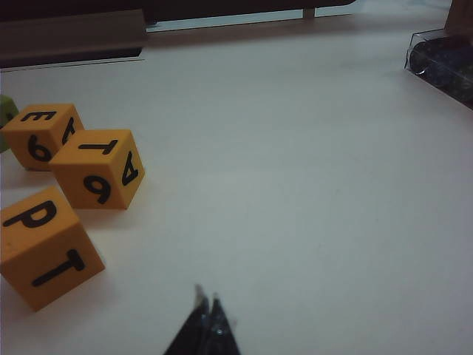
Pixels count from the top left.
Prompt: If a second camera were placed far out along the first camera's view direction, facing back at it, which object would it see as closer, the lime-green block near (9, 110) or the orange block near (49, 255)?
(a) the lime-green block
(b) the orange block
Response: a

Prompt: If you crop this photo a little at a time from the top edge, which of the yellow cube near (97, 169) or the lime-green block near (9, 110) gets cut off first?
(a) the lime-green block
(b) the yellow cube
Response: a

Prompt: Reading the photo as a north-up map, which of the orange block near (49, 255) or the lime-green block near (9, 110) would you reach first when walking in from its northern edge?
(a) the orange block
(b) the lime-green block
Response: b

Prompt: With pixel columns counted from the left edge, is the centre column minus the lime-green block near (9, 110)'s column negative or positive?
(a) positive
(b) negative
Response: a

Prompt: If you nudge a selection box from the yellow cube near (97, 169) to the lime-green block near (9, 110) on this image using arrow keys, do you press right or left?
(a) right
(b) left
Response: b

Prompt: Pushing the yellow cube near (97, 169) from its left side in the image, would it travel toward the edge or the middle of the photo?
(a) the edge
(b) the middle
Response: b

